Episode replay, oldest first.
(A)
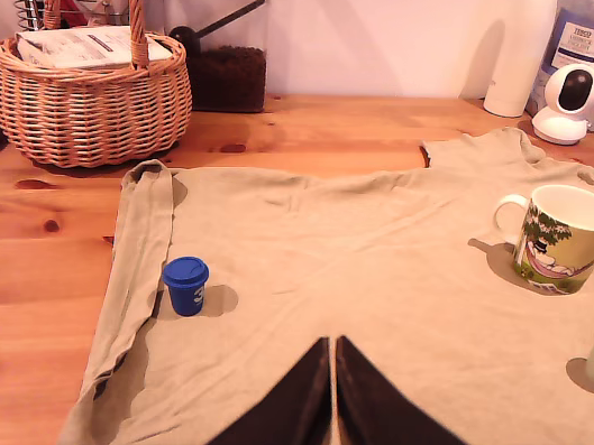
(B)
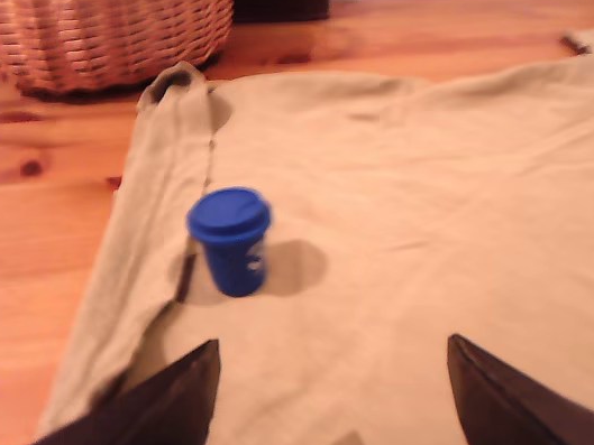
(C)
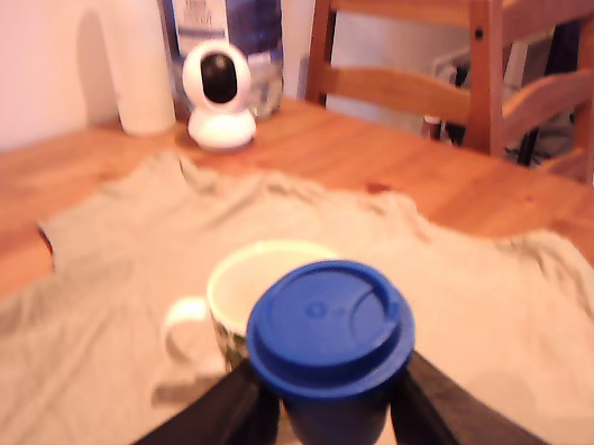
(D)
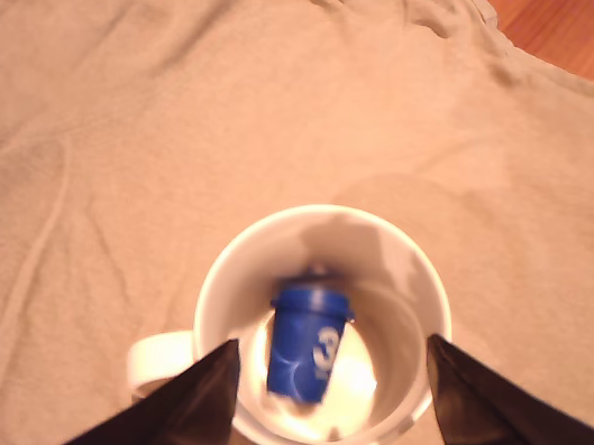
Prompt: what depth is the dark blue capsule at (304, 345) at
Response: 0.182 meters

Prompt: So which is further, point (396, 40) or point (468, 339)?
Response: point (396, 40)

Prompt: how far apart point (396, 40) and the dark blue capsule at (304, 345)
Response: 0.199 meters

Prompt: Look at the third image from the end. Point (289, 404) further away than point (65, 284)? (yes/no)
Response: no

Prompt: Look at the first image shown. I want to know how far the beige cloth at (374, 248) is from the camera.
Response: 0.517 meters

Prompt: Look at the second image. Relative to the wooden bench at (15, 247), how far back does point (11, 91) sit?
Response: 0.171 meters

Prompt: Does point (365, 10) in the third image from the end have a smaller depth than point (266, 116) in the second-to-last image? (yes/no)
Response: yes

